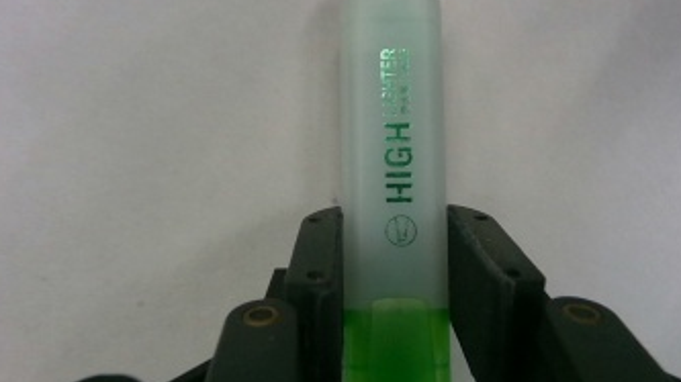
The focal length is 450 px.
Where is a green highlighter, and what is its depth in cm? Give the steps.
Location: (397, 380)
Endpoints: (344, 218), (444, 215)
Apparent span = √((444 − 344)² + (218 − 215)²) = 100 px
True span ≈ 2.0 cm
Distance from the camera = focal length × true span ÷ apparent span = 450 × 2.0 ÷ 100 = 9.0 cm
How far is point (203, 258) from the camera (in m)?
0.12
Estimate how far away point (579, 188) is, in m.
0.13
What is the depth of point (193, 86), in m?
0.12
